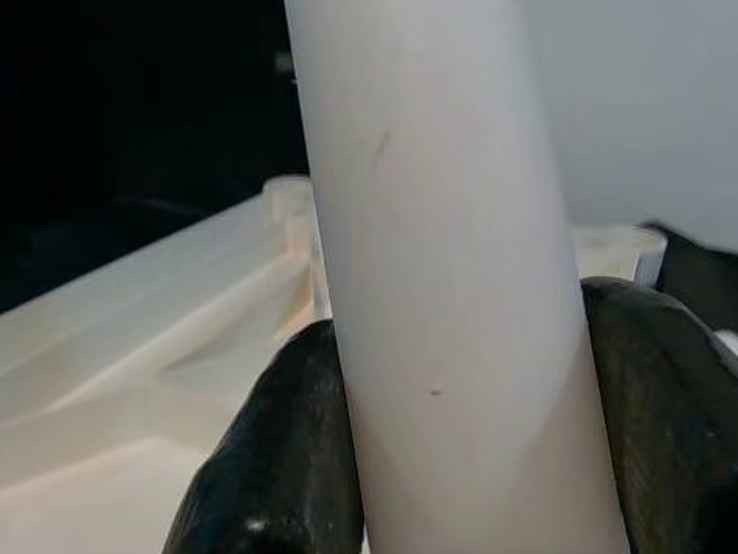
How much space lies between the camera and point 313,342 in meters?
0.08

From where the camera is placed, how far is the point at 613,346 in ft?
0.25

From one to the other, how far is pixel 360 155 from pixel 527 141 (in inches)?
0.80

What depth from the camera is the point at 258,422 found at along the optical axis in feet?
0.23

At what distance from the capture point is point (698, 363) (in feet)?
0.20

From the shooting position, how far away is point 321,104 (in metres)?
0.08

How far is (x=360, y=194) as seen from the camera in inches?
2.98

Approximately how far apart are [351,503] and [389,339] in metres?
0.02

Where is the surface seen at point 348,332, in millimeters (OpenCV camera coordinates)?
(-2, 7, 78)

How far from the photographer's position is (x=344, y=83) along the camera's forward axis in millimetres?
76

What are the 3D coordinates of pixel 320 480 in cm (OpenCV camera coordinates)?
(-0.5, 2.1, 6.5)

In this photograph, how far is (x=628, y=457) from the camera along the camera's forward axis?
0.237ft

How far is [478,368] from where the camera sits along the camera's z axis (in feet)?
0.24

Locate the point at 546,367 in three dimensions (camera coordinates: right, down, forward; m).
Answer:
(0.021, 0.011, 0.074)

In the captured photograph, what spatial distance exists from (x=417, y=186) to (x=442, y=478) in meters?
0.03

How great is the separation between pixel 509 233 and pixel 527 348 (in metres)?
0.01

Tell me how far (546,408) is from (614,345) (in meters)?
0.01
